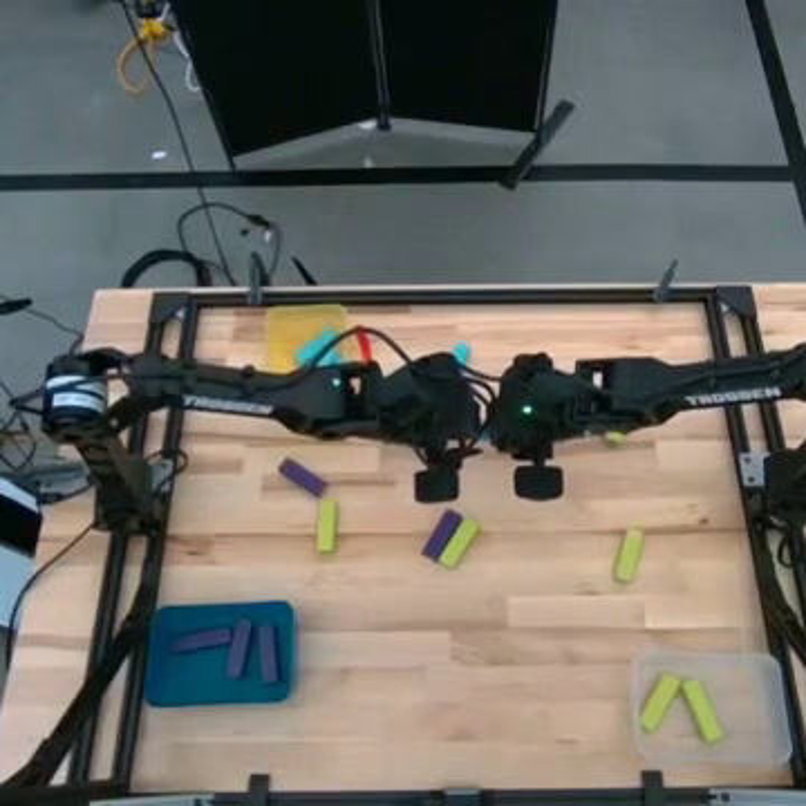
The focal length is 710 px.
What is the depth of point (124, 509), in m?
0.908
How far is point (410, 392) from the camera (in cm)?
76.4
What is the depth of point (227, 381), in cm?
71.8
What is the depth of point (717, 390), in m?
0.716
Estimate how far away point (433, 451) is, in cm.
89.1
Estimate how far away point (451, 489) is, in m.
0.866
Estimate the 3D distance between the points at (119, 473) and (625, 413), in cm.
58.6
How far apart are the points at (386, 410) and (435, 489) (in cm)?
13.8
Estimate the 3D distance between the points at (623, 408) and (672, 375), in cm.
6.2
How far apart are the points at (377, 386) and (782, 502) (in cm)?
54.5
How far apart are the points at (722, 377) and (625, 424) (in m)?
0.109
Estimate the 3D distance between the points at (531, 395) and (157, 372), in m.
0.383
